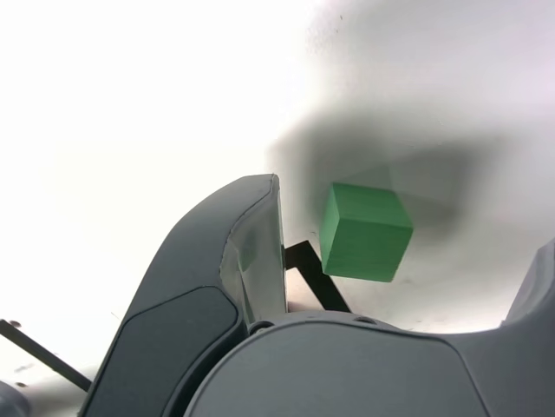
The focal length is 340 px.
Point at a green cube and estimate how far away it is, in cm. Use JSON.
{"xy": [364, 233], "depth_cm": 17.4}
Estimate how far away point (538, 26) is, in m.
0.16
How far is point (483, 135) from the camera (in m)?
0.18
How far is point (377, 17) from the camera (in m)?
0.16
